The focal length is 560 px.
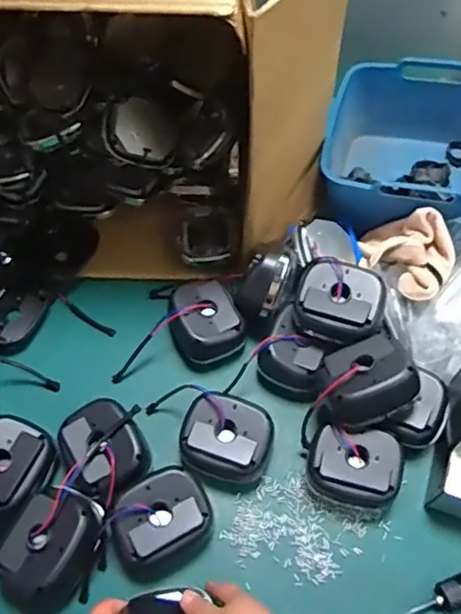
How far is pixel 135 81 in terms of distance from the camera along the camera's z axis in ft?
2.655

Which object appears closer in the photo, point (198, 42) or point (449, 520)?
point (449, 520)

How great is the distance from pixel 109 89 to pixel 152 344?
367 mm

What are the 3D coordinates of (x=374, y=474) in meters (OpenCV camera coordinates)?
(0.172, 0.199, 0.661)

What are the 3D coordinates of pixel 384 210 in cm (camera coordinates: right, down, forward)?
(22.8, -14.3, 83.0)

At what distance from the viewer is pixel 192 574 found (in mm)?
679

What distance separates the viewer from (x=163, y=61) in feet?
2.632

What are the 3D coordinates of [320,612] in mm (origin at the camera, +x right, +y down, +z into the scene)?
(106, 359, 650)

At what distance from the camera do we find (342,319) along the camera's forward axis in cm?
71.1

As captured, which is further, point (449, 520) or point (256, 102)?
point (449, 520)

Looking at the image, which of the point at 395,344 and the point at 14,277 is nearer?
the point at 395,344

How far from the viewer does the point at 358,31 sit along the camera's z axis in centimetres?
99.6

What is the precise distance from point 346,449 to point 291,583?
173 mm

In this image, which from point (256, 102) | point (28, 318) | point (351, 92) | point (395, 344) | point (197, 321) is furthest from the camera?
point (351, 92)

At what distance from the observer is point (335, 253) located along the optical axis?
0.823 metres

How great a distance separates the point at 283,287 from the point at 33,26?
52.6 centimetres

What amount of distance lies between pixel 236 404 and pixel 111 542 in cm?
23.1

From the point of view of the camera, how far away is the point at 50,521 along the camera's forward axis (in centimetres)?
64.3

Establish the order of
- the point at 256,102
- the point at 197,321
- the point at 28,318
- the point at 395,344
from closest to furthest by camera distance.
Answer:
1. the point at 256,102
2. the point at 395,344
3. the point at 197,321
4. the point at 28,318

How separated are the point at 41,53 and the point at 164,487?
2.121 ft

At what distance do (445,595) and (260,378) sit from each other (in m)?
0.342

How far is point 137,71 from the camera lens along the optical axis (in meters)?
0.804

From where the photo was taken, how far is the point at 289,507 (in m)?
0.707
